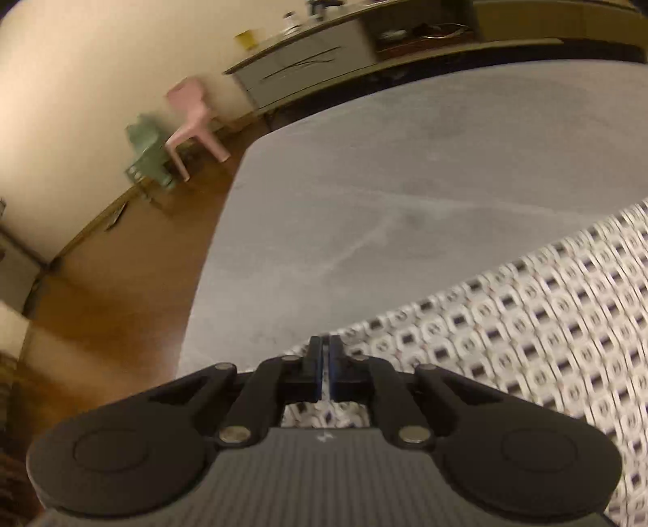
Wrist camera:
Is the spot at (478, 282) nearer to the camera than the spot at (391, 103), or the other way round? the spot at (478, 282)
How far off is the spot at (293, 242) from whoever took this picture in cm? 25.2 centimetres
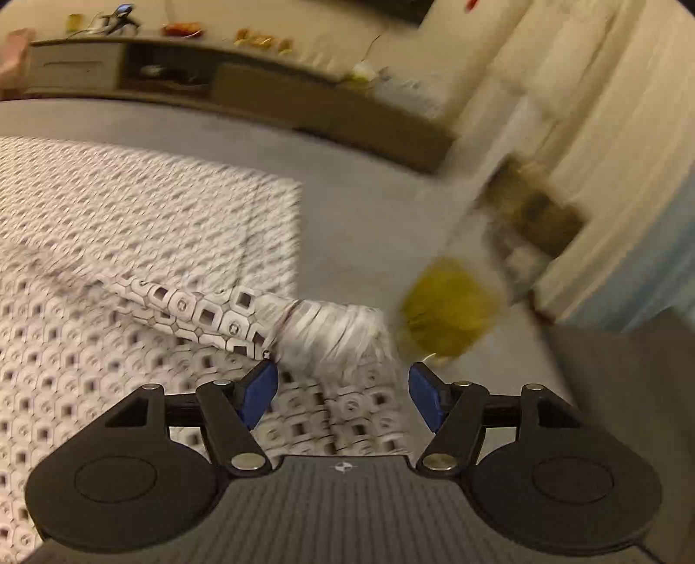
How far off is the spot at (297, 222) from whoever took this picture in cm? 35.1 centimetres
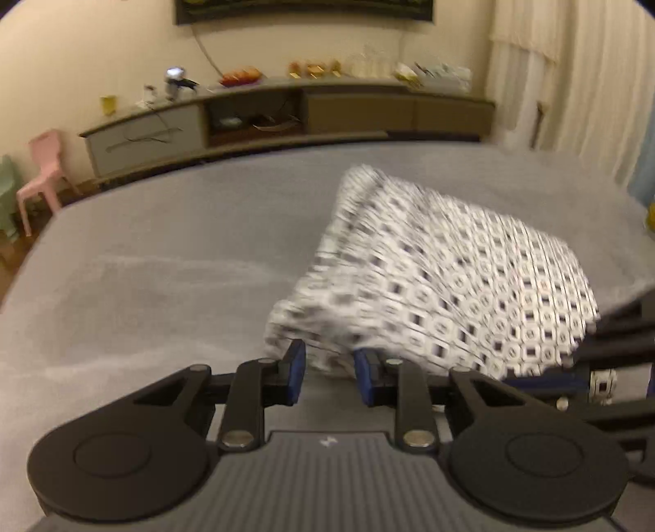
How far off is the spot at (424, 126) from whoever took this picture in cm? 145.8 centimetres
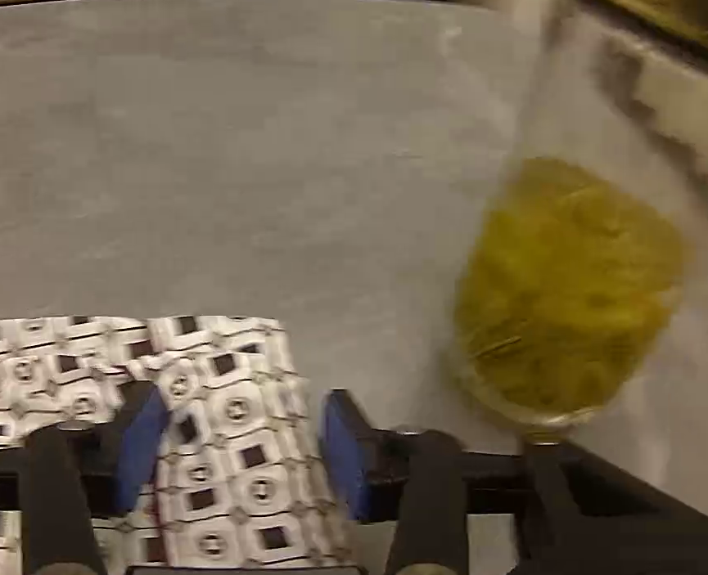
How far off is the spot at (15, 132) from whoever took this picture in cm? 25.8 centimetres
